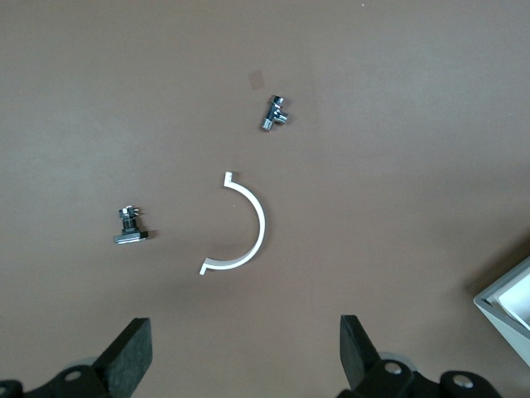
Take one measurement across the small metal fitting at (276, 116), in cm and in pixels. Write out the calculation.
Real size ≈ 5.3 cm
Endpoints: (272, 127), (283, 98)
Size in the image = √((283 − 272)² + (127 − 98)²) = 31 px
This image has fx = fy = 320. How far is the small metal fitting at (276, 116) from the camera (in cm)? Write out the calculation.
Depth = focal length × real size ÷ size in the image = 320 × 5.3 ÷ 31 = 54.7 cm
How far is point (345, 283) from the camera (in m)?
0.600
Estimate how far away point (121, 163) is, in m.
0.583
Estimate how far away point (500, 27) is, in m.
0.531
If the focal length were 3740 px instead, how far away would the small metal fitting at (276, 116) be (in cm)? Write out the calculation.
Depth = focal length × real size ÷ size in the image = 3740 × 5.3 ÷ 31 = 639.4 cm
